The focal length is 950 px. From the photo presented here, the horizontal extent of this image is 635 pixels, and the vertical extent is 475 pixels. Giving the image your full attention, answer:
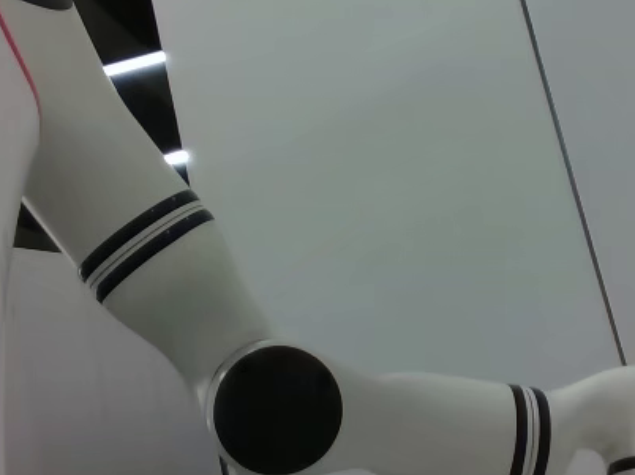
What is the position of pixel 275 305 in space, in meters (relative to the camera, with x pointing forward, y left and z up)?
(0.922, 0.040, -0.065)

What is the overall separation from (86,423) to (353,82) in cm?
138.4

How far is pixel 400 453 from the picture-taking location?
48.0 cm

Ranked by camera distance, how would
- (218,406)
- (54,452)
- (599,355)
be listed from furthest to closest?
1. (54,452)
2. (599,355)
3. (218,406)

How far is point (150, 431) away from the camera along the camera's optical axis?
2141 millimetres

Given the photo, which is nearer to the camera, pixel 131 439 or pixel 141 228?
pixel 141 228

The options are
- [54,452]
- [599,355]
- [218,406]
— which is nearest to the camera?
[218,406]

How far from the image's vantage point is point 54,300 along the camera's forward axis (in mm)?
2090

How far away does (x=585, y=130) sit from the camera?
0.851m

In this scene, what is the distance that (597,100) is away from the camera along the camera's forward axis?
2.788 ft

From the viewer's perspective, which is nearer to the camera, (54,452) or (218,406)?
(218,406)

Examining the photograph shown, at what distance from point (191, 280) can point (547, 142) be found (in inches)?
18.81

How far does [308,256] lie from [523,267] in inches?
8.07

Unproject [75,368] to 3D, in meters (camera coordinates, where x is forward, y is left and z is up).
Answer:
(2.089, 0.510, -0.276)

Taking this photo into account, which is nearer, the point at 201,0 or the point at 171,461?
the point at 201,0

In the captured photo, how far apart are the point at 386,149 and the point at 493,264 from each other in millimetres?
152

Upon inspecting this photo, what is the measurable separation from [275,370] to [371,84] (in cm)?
50.9

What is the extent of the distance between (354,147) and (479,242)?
0.503 ft

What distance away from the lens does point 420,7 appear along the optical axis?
0.912 metres

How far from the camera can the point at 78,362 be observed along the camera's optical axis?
209.3 cm

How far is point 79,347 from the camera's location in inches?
82.62

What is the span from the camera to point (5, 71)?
1.246 feet

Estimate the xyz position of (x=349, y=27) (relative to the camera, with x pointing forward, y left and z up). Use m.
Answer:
(0.934, -0.032, 0.207)
